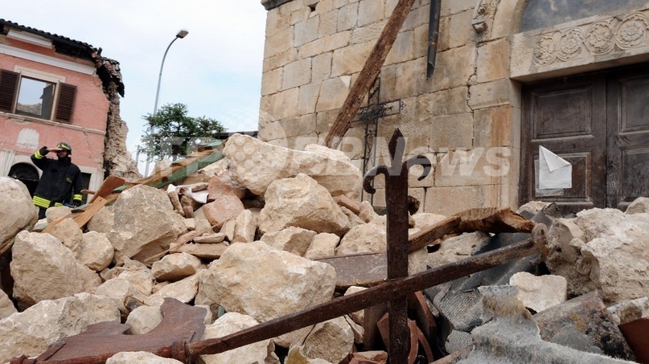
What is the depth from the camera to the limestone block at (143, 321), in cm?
207.6
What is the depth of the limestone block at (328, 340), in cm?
218.2
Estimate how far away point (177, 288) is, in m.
2.65
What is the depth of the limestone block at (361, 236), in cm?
303.5
